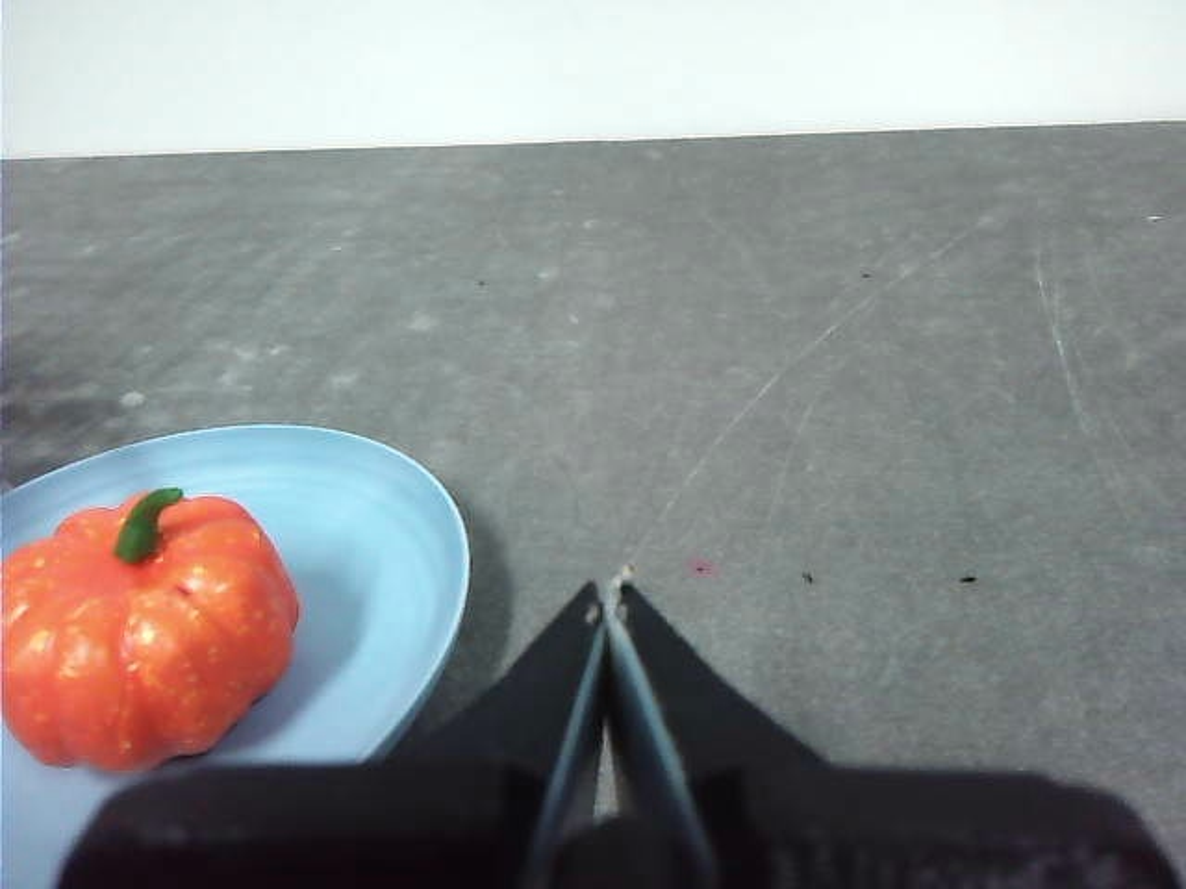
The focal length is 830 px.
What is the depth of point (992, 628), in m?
0.266
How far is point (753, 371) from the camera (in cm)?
40.0
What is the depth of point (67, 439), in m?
0.386
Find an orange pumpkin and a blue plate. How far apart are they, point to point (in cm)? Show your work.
Orange pumpkin: at (138, 649), depth: about 21.3 cm
Blue plate: at (364, 528), depth: about 31.5 cm
Offset in the image plane: about 3.4 cm
Depth offset = 31.5 - 21.3 = 10.2 cm
Total distance = sqrt(offset in the image plane^2 + depth offset^2) = sqrt(3.4^2 + 10.2^2) = 10.8 cm
